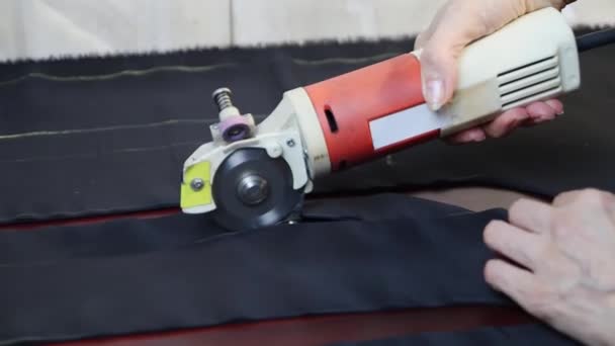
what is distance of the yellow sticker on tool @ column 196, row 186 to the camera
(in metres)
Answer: 0.805 m.
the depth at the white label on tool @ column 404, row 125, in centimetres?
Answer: 81.6 cm.
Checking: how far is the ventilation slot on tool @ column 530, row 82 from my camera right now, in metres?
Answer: 0.823 m.
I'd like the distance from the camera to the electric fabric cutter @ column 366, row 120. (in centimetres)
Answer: 80.3 cm.
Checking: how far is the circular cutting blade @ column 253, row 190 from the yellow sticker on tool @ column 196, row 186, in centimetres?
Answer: 4.1 cm.
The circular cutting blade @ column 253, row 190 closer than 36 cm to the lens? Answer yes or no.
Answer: No.
